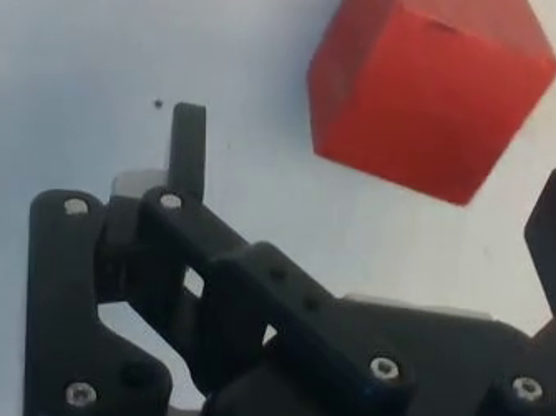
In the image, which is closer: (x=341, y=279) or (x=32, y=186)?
(x=32, y=186)

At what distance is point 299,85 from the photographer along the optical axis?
324 mm

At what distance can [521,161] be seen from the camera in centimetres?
34.3

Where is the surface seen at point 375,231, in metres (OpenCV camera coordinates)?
(0.035, 0.008, 0.359)

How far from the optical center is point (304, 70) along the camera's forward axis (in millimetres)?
321

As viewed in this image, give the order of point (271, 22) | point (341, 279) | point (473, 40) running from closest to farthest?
point (473, 40) < point (271, 22) < point (341, 279)

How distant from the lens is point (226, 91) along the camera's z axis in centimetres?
32.5

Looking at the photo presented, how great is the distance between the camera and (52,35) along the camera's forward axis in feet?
1.024

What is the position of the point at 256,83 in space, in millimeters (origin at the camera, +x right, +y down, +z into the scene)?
(-7, -39, 323)

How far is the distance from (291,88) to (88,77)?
64 millimetres

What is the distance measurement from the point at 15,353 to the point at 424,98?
0.204 meters

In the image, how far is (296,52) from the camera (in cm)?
31.7

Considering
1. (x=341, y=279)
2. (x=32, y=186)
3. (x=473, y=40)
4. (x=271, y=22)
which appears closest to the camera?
(x=473, y=40)

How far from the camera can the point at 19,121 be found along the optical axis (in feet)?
1.080

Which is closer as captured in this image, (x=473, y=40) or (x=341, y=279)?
(x=473, y=40)

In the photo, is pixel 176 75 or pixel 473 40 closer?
pixel 473 40

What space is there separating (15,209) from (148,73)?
0.072 metres

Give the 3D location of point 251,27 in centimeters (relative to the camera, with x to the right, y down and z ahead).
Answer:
(-0.8, -5.4, 31.2)

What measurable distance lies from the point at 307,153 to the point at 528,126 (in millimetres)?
72

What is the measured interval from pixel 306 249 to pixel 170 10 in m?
0.100

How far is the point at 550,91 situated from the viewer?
32.8 cm

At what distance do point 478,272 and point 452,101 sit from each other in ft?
0.385

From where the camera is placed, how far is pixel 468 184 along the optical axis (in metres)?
0.286
